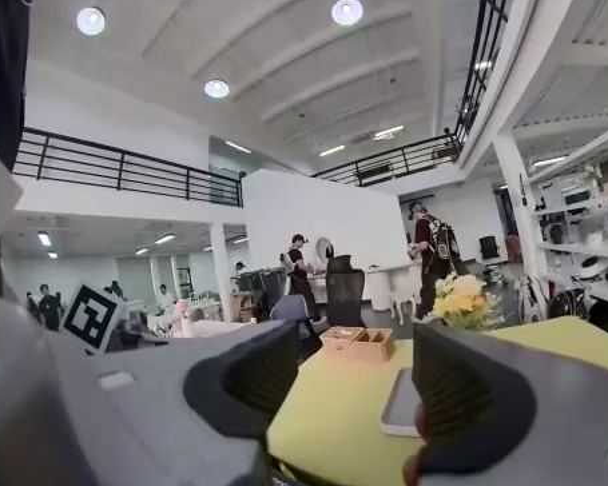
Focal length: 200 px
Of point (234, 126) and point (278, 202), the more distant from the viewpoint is point (234, 126).
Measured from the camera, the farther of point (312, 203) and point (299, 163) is point (299, 163).
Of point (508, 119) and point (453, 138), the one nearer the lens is point (508, 119).
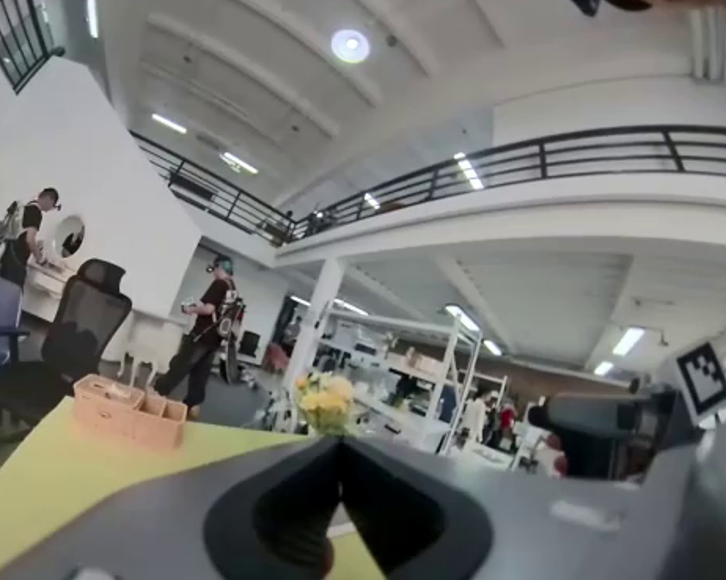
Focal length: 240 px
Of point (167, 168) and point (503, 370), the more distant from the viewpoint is point (503, 370).
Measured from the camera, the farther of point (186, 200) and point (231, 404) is point (186, 200).
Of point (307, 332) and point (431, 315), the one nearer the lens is point (307, 332).
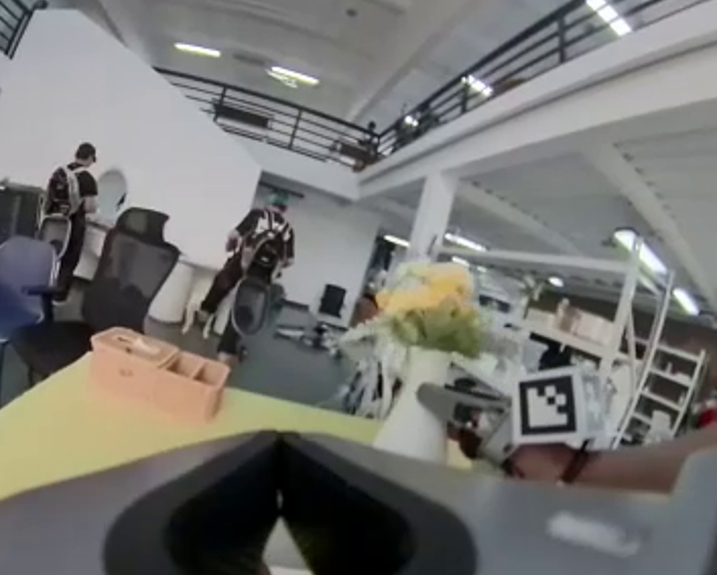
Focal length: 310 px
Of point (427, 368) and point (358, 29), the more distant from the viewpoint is point (358, 29).
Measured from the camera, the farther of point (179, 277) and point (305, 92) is point (305, 92).
